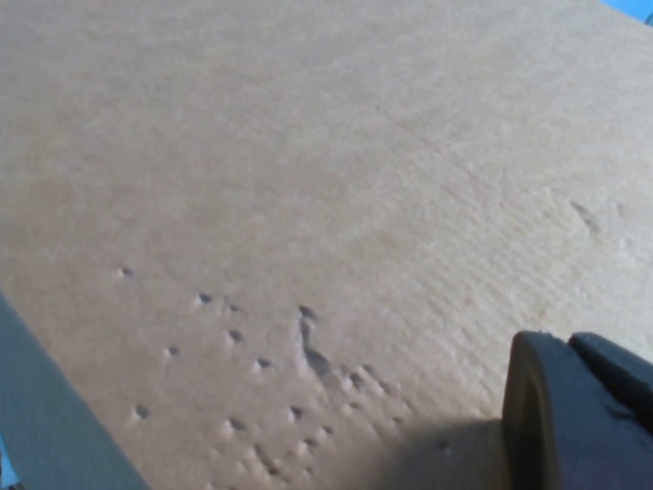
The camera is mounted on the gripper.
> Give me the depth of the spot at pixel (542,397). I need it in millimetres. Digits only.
93
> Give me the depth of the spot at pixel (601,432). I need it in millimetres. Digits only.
83
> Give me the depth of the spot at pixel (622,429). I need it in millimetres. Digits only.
84
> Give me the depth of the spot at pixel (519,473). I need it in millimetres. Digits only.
107
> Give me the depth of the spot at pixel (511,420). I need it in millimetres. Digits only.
115
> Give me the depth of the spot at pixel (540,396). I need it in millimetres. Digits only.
94
